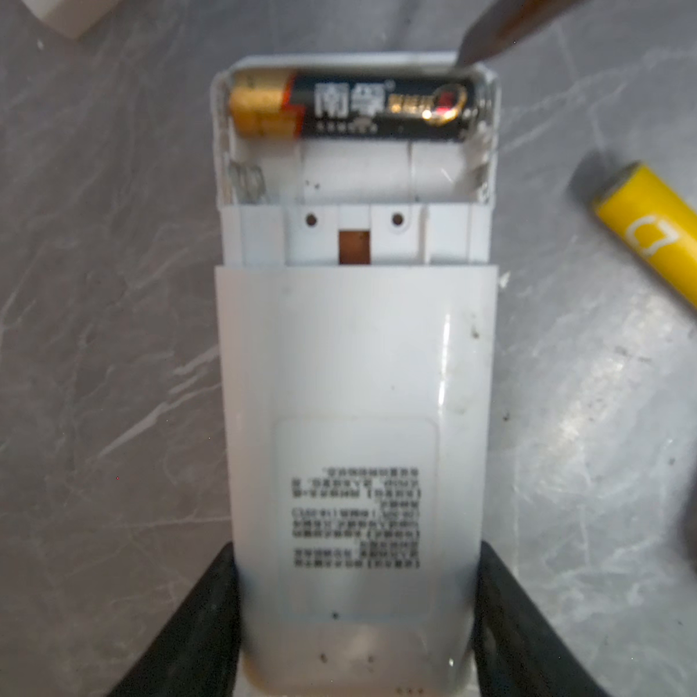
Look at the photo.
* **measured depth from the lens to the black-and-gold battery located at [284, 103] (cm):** 6.8
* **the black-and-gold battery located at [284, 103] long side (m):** 0.044
